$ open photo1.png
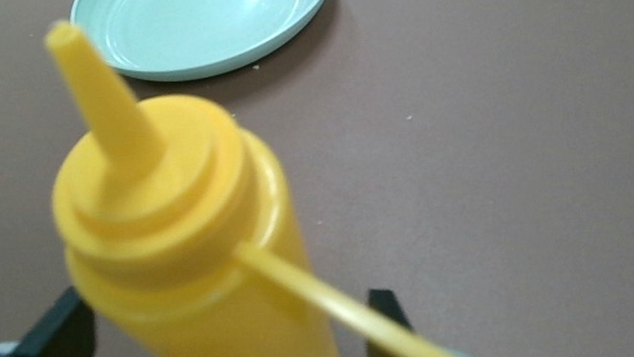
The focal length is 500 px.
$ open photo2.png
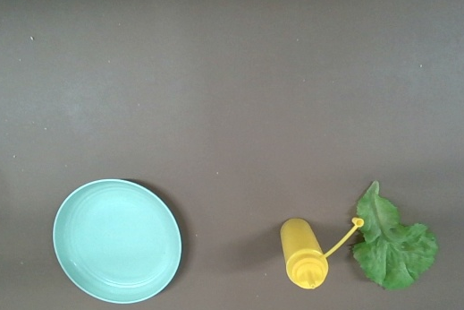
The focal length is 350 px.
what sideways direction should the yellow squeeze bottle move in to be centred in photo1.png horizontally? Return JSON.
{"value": "right"}
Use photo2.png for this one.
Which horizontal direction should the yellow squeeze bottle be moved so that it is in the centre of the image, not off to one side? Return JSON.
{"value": "left"}
